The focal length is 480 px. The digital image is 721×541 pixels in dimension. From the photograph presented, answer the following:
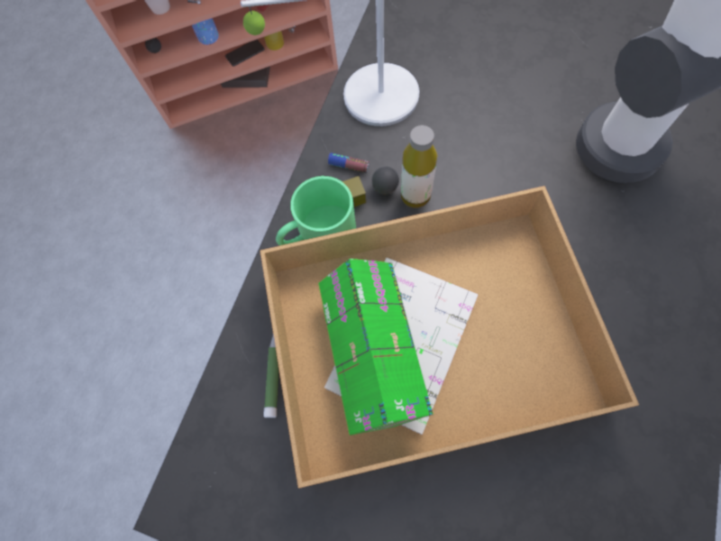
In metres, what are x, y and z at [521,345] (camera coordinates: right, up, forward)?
(0.220, -0.103, 0.655)

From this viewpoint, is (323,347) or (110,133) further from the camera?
(110,133)

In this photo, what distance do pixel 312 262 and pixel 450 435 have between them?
12.09 inches

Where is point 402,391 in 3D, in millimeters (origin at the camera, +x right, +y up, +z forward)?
(49, -141, 559)

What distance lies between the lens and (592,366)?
24.89 inches

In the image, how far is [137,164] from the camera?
1.89 metres

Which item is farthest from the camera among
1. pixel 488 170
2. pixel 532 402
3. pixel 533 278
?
pixel 488 170

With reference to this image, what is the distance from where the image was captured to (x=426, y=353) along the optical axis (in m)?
0.65

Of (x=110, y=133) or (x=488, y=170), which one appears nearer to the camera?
(x=488, y=170)

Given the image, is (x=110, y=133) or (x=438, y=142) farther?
(x=110, y=133)

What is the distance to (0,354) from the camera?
5.355 ft

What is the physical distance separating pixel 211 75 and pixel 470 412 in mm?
1689

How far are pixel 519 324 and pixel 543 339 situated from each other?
0.119ft

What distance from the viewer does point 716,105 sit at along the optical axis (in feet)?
2.57

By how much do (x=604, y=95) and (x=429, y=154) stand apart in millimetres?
387

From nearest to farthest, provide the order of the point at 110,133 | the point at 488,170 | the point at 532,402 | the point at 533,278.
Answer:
the point at 532,402 < the point at 533,278 < the point at 488,170 < the point at 110,133

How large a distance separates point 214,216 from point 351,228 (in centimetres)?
122.1

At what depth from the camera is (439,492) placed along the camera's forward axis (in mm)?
596

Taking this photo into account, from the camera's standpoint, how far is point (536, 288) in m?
0.68

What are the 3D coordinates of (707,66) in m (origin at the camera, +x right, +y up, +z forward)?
(0.399, 0.235, 0.552)

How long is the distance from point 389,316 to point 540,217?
272 mm

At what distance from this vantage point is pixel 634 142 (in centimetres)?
69.0

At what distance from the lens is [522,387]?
63.5cm
